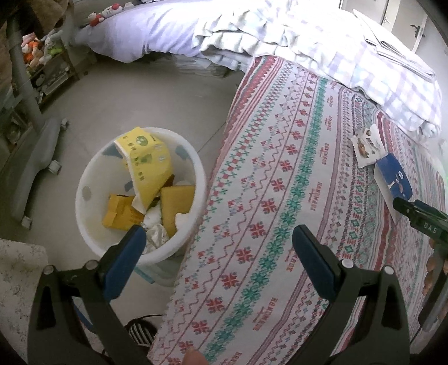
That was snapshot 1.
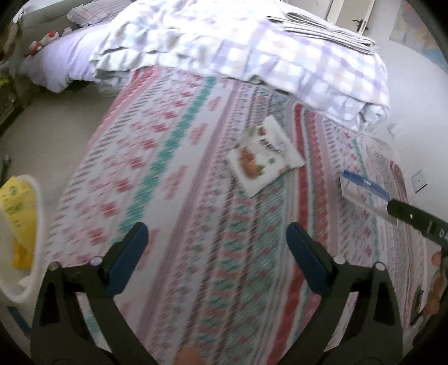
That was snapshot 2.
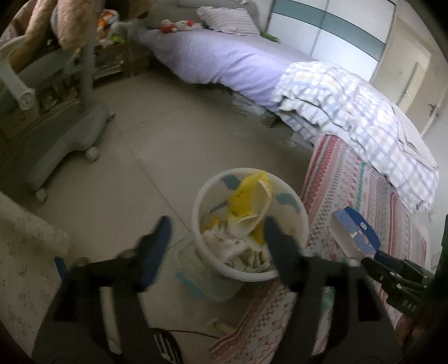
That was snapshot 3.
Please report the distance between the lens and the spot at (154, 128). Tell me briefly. Maybe 0.769m.
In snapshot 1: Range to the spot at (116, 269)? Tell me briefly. The spot at (116, 269) sits about 0.064m away.
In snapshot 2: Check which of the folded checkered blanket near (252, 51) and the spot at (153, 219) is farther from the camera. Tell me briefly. It would be the folded checkered blanket near (252, 51).
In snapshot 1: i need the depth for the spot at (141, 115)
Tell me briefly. Estimated at 0.647m.
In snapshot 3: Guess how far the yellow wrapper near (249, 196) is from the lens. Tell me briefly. 0.279m, roughly.
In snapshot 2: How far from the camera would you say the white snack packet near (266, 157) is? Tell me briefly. About 0.187m from the camera.
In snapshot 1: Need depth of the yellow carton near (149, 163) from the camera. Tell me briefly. 0.214m.
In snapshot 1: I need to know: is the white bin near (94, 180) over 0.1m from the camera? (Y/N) Y
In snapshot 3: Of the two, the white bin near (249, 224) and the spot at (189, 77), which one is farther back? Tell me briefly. The spot at (189, 77) is the farther one.
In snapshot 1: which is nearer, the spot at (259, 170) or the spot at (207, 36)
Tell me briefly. That would be the spot at (259, 170).
